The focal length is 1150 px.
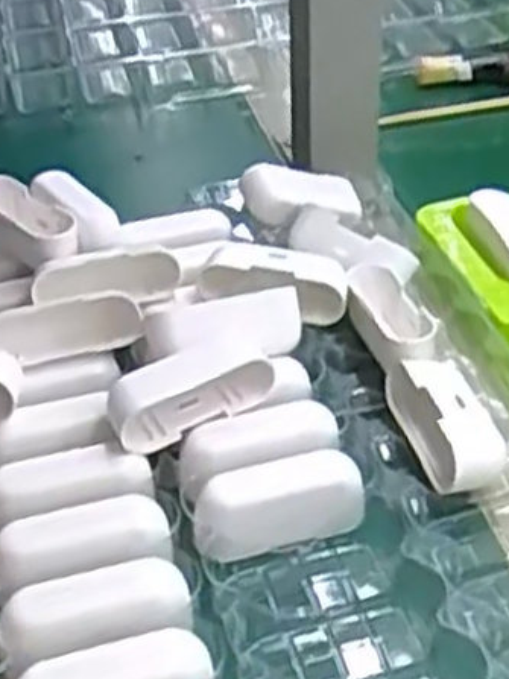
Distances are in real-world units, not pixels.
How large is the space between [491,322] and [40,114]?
350 mm

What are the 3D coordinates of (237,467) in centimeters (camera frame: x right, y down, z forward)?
(-0.6, 4.8, 43.4)

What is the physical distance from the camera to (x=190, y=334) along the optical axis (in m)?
0.464

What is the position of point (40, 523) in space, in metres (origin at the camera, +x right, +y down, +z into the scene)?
(-0.076, 0.065, 0.410)

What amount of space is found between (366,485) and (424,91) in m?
0.405

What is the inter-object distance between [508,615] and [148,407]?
151 mm

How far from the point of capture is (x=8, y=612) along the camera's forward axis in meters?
0.381

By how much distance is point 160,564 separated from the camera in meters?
0.397

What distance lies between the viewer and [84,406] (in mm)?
459

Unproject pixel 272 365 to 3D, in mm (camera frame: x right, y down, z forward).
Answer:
(7, 10, 468)

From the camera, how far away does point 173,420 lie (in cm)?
44.4

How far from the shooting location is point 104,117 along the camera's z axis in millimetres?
717

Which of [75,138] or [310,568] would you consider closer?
[310,568]

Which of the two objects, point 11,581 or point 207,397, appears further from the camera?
point 207,397

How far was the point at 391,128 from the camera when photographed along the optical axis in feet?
2.414

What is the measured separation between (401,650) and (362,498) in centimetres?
5.9

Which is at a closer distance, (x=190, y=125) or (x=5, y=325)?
(x=5, y=325)

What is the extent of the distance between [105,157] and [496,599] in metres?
0.409

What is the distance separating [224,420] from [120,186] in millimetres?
320

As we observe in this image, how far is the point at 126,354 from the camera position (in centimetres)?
48.5

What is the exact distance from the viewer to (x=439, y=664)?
0.385 m

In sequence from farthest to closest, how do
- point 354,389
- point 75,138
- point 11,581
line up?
point 75,138
point 354,389
point 11,581

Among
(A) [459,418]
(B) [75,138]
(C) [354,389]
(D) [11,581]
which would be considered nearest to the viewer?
(D) [11,581]
